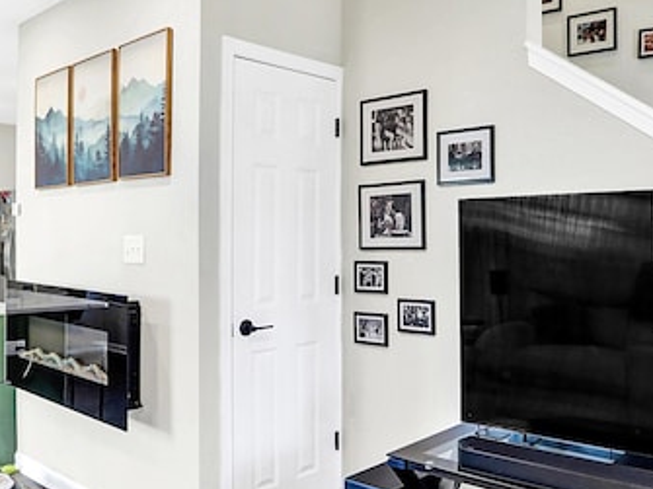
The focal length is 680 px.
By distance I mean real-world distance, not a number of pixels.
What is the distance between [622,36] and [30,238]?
3.39 meters

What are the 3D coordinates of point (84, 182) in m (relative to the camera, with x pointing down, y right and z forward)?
(-0.31, -1.18, 3.48)

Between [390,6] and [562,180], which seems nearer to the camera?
[562,180]

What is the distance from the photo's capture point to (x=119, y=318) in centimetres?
302

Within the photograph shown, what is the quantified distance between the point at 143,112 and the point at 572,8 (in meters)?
2.32

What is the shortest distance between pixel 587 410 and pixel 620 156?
0.97m

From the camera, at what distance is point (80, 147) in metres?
3.50

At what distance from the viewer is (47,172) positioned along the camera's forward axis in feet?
12.5

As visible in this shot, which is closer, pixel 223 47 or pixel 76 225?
pixel 223 47

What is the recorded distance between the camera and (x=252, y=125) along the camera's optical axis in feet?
9.88

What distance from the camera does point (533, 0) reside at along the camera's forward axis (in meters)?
2.72

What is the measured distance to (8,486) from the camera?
3.43 m

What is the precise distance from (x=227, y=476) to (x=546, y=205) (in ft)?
5.74

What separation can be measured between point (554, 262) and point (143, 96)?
6.43ft

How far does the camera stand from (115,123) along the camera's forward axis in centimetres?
328

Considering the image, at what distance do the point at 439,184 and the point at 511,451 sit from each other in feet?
4.14

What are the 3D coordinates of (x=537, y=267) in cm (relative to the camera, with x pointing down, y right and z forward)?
(8, 68, 216)

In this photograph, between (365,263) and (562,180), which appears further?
(365,263)

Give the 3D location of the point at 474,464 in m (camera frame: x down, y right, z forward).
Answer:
(0.69, 0.47, 2.12)

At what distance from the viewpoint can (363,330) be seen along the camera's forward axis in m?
3.28

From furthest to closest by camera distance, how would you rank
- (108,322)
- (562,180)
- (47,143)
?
(47,143) → (108,322) → (562,180)

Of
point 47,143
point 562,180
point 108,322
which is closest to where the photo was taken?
point 562,180

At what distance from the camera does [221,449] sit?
9.50 ft
